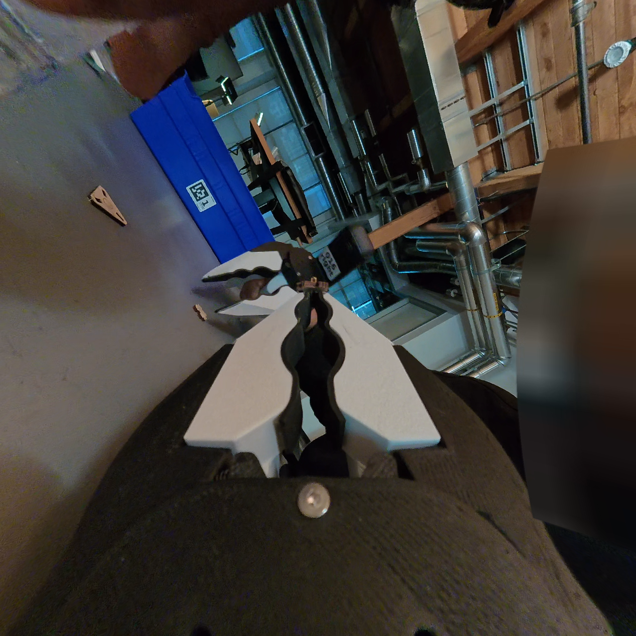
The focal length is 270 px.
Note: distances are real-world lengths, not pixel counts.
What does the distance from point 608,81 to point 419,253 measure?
7.219 ft

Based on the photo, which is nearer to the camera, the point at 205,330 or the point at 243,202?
the point at 205,330

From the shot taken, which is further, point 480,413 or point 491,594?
point 480,413

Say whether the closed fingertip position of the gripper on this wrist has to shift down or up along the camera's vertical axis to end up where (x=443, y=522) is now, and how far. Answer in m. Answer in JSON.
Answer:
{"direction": "down", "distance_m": 0.051}

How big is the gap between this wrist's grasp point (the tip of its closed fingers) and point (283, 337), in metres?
0.06

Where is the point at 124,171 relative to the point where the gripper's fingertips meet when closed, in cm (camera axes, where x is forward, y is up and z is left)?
(10.7, 12.8, 18.8)

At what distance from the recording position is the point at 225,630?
1.45 inches

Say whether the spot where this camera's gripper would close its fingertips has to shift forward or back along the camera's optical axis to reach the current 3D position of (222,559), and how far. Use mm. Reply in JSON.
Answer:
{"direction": "back", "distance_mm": 110}

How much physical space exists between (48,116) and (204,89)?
245.97 inches

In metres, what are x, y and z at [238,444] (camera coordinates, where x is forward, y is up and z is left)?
(0.064, -0.030, 0.019)

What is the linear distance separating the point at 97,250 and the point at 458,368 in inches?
140.92

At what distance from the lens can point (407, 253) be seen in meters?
4.16

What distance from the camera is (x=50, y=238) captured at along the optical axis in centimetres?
12.6

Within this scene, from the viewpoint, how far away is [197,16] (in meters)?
0.09

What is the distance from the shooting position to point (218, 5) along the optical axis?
0.08 metres

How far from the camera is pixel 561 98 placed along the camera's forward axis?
2182mm

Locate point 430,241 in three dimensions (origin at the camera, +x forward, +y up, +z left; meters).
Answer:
(3.201, 0.920, -1.345)

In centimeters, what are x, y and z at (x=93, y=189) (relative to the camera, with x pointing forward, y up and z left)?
(18.7, 9.0, 15.7)

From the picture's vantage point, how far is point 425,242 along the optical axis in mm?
3249

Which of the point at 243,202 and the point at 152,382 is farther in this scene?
the point at 243,202

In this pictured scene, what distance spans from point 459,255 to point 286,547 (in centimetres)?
320.7

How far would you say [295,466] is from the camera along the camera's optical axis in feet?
0.96

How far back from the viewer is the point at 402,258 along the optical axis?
4403 mm

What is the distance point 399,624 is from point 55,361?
0.13 meters

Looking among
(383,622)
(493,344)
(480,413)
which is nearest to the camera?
(383,622)

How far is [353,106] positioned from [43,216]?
17.377ft

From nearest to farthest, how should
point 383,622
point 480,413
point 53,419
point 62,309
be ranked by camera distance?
point 383,622
point 53,419
point 62,309
point 480,413
